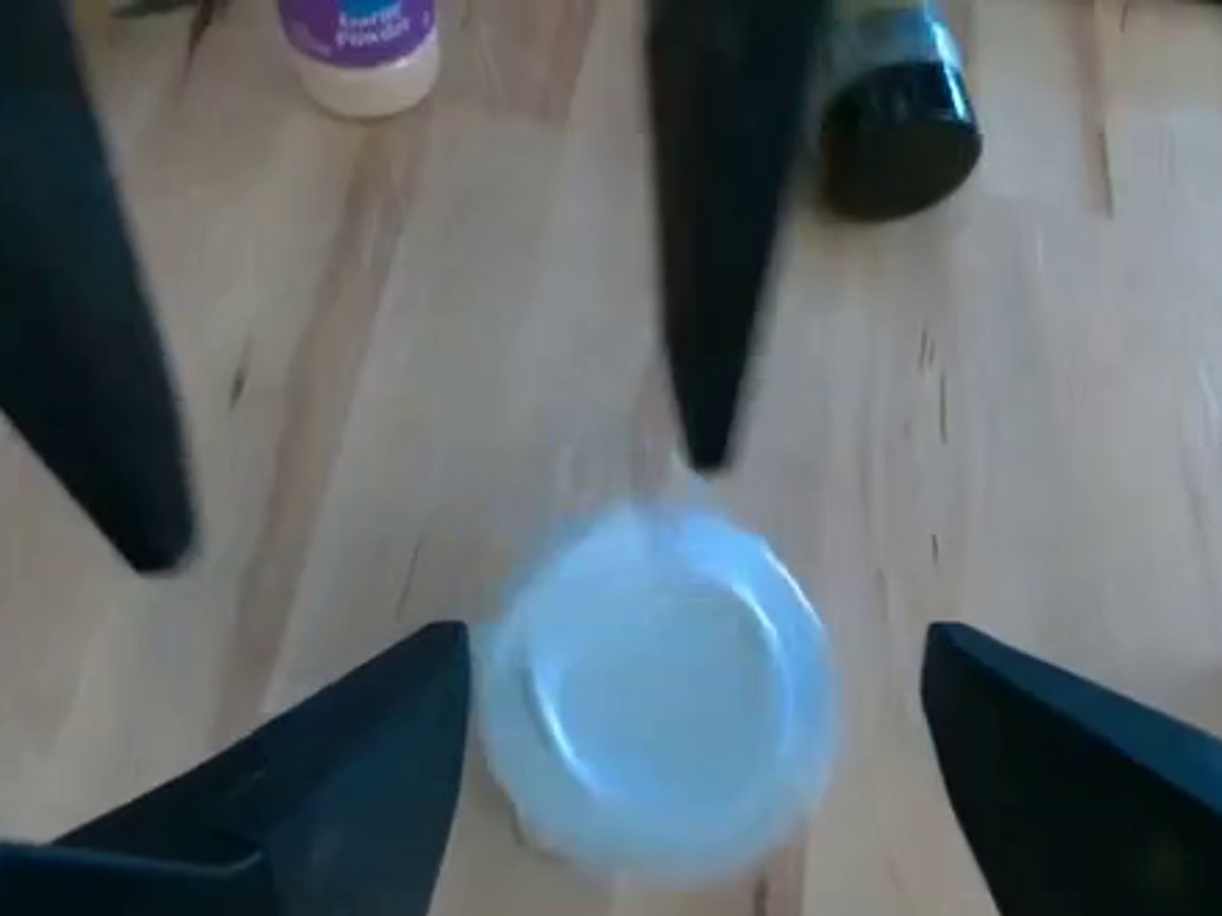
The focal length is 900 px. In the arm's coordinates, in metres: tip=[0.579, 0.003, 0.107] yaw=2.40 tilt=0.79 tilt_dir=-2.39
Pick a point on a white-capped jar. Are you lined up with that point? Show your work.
White-capped jar: at (391, 68)
Going straight down, the gripper lands at: (689, 677)
Gap right in the image ≈ -0.071 m
Gap up in the image ≈ 0.202 m
Image right, in the arm's axes = (cos(yaw), sin(yaw)) = (cos(2.40), sin(2.40)) = (-0.737, 0.675)
Image up, in the arm's axes = (-sin(yaw), cos(yaw)) = (-0.675, -0.737)
Move = gap right × image right + gap up × image up = -0.071 × (-0.737, 0.675) + 0.202 × (-0.675, -0.737) = (-0.084, -0.197) m
Target = tip + move = (0.579, 0.003) + (-0.084, -0.197) = (0.495, -0.194) m
Distance to move = √((-0.084)² + (-0.197)²) = 0.214 m
Lined up (within 0.02 m)? 0.214 ≥ 0.02, so no
